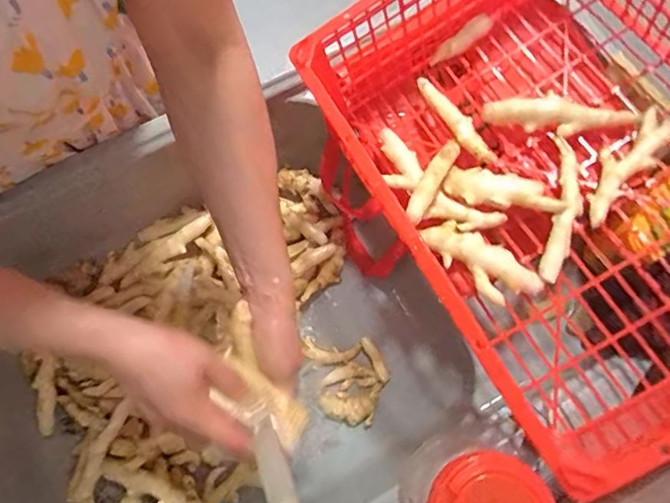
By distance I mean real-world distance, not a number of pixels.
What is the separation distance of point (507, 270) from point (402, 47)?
26.5cm

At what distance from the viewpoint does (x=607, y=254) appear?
1.468 ft

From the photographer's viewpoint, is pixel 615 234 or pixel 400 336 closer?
pixel 615 234

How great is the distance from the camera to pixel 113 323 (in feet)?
1.167

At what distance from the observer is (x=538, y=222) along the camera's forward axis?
0.471 m

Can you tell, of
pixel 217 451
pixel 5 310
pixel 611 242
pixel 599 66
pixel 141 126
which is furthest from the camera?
pixel 217 451

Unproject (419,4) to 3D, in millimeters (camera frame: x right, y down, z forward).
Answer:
(85, -247, 473)

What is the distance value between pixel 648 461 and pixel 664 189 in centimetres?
26.7

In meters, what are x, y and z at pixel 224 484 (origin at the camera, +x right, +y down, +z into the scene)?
(-0.137, 0.289, 0.584)

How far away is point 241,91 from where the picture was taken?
1.193 feet

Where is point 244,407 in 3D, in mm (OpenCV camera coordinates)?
(-75, 130, 393)

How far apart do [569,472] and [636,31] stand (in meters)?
0.444

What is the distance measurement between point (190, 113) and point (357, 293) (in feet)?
1.189

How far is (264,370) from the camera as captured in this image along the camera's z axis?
43.4cm

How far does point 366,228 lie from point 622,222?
0.305 meters

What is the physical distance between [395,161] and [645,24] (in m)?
0.280

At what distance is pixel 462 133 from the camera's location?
0.503 metres

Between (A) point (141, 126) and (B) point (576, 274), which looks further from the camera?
(A) point (141, 126)

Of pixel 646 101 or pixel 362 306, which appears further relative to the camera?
pixel 362 306

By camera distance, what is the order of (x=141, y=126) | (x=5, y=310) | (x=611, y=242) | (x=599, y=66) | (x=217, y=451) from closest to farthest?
(x=5, y=310)
(x=611, y=242)
(x=599, y=66)
(x=141, y=126)
(x=217, y=451)

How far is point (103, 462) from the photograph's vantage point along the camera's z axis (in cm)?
55.7

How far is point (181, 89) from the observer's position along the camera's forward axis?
362mm

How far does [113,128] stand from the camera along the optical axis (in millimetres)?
515
